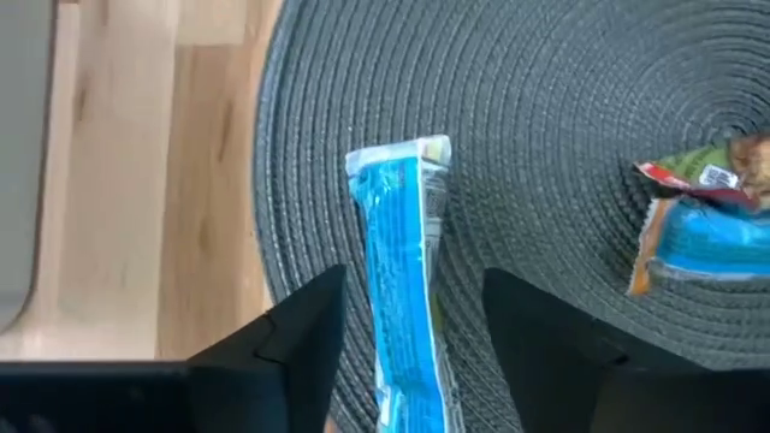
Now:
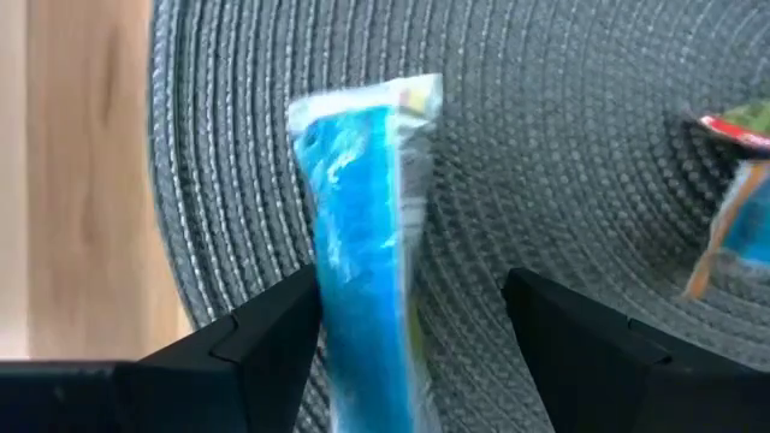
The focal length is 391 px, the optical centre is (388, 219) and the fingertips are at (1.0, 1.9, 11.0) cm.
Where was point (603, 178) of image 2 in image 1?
[574, 205]
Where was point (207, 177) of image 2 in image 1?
[291, 198]
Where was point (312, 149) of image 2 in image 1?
[363, 185]
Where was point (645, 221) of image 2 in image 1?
[606, 237]
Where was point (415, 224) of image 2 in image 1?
[436, 235]
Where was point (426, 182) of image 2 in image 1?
[442, 207]
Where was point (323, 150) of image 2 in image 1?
[371, 186]
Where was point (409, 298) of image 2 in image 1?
[431, 288]
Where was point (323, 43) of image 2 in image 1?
[375, 108]
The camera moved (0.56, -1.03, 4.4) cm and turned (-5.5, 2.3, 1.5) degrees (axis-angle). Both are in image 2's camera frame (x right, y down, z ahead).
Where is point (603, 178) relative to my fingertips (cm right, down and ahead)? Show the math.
Same point in image 1: (574, 205)
Lens distortion: small
With the camera's turn undone = (574, 205) rotated by (5.5, -2.3, -1.5) degrees = (556, 163)
Shift in x = 556 - 603 = -47 px
Pixels from centre = 556 - 388 = 168 px
Depth = (focal length × move right - pixels from centre × move ahead) / shift = (391 × 0.56 - 168 × 4.4) / (-47) = (218.96 - 739.2) / (-47) = -520.24 / (-47) = 11.1 cm
Right of the camera = (x - centre x) × depth / focal length = (603 - 388) × 11.1 / 391 = 6.1 cm
Down from the camera = (y - centre y) × depth / focal length = (178 - 219) × 11.1 / 391 = -1.2 cm
From the fingertips = (right, down, depth) - fingertips = (6.1, -1.2, 11.1) - (1.0, 1.9, 11.0) = (5.1, -3.1, 0.1) cm
Is that point where the fingertips would close? no
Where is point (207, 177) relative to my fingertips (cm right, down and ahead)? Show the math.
Same point in image 1: (291, 198)
Lens distortion: small
With the camera's turn undone = (291, 198) rotated by (5.5, -2.3, -1.5) degrees = (272, 162)
Shift in x = 272 - 207 = 65 px
Pixels from centre = 272 - 388 = -116 px
Depth = (focal length × move right - pixels from centre × move ahead) / shift = (391 × 0.56 - (-116) × 4.4) / 65 = (218.96 - (-510.4)) / 65 = 729.36 / 65 = 11.2 cm
Right of the camera = (x - centre x) × depth / focal length = (207 - 388) × 11.2 / 391 = -5.2 cm
Down from the camera = (y - centre y) × depth / focal length = (177 - 219) × 11.2 / 391 = -1.2 cm
From the fingertips = (right, down, depth) - fingertips = (-5.2, -1.2, 11.2) - (1.0, 1.9, 11.0) = (-6.2, -3.1, 0.2) cm
Is that point where the fingertips would close? no
